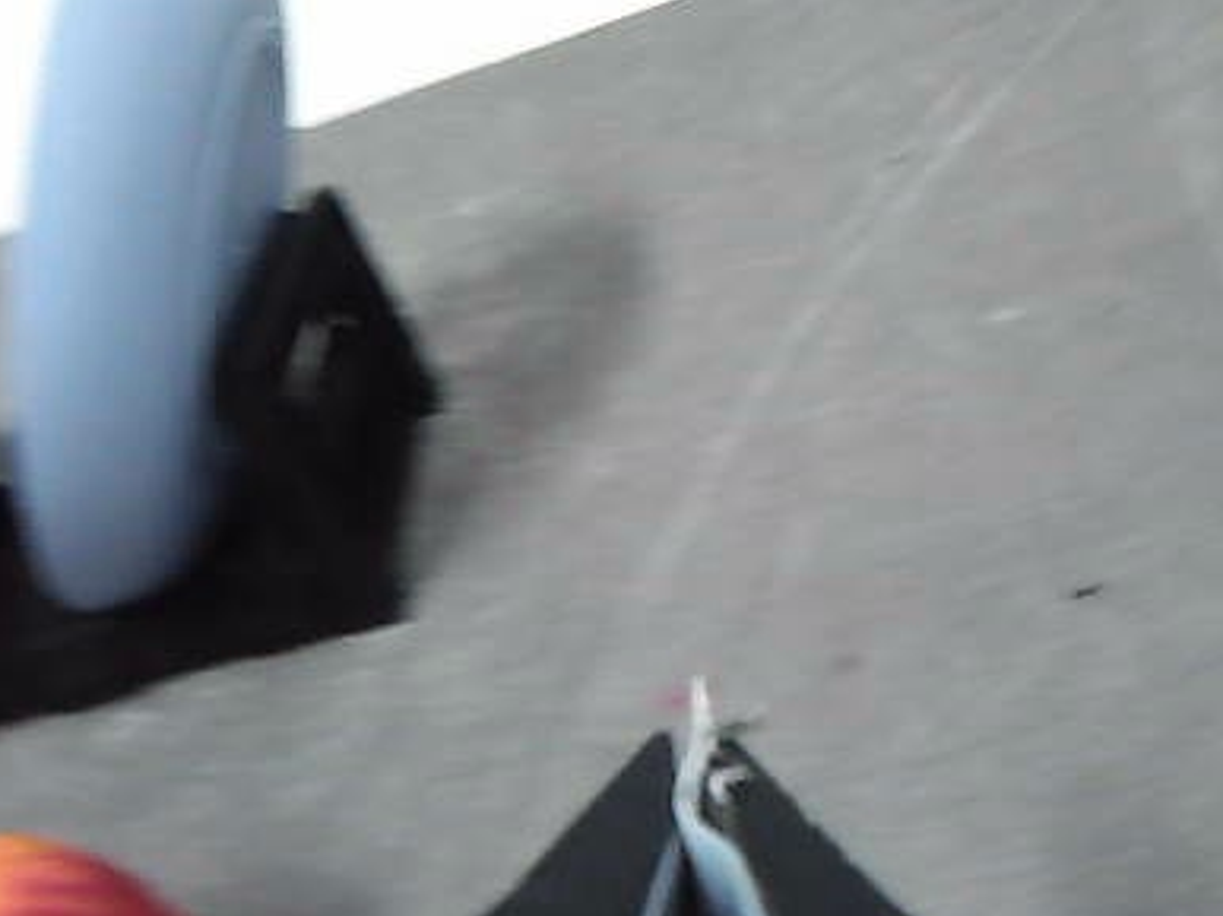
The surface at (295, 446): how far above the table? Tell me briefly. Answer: It's 5.6 cm up.
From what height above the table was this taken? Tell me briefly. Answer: The camera is at 21.1 cm.
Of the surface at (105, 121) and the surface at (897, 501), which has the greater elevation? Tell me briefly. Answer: It's the surface at (105, 121).
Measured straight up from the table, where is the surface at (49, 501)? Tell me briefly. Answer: Its height is 8.0 cm.
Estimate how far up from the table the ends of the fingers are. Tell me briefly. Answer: The tips are 11.7 cm up.
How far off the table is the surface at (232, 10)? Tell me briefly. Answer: It's 14.7 cm up.
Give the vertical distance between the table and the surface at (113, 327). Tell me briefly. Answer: It's 11.1 cm up.
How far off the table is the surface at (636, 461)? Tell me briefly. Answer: Its height is 0.0 cm.
